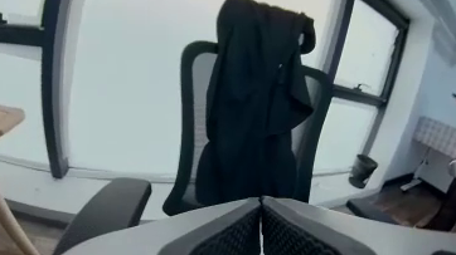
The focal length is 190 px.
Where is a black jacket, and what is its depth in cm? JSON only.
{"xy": [257, 98], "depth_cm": 54.6}
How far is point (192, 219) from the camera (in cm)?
8.2
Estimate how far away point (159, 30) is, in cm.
88.7
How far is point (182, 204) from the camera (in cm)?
50.6
